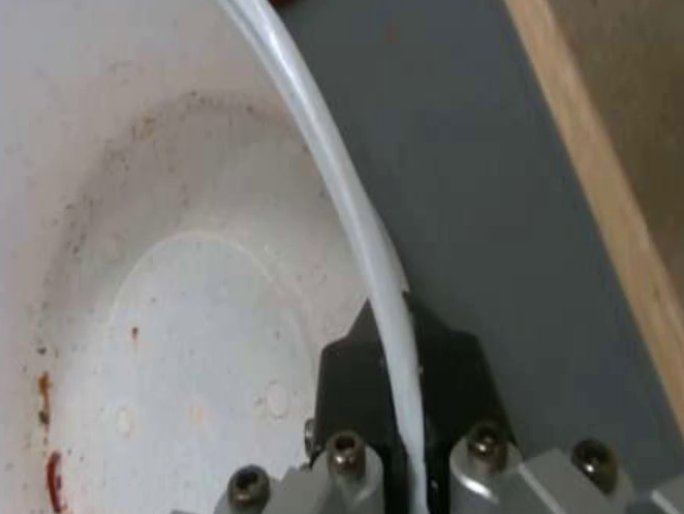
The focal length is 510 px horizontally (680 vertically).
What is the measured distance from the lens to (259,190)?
210mm

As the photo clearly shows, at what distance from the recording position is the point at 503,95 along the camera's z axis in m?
0.20

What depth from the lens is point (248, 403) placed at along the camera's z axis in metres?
0.21

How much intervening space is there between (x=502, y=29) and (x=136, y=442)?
20.7cm

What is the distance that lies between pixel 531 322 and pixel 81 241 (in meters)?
0.20

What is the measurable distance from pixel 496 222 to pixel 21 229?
0.701 feet

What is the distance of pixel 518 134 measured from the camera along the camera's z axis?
0.650ft

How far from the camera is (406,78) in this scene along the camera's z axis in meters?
0.22

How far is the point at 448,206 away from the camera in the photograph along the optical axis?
8.32 inches

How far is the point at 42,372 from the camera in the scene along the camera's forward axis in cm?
25.1

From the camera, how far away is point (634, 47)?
2.583 feet

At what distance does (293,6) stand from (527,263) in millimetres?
146

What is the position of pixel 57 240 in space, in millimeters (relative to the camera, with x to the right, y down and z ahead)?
(-136, -6, 243)

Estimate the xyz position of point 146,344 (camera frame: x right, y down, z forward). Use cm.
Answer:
(-9.1, 3.1, 23.6)

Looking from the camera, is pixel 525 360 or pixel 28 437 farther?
pixel 28 437

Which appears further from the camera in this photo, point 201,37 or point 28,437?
point 28,437

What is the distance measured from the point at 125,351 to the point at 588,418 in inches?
7.93

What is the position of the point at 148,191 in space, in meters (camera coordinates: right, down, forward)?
(-0.087, -0.022, 0.231)

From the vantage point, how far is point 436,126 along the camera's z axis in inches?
8.41

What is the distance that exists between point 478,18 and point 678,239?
70.6 cm

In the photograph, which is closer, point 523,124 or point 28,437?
point 523,124
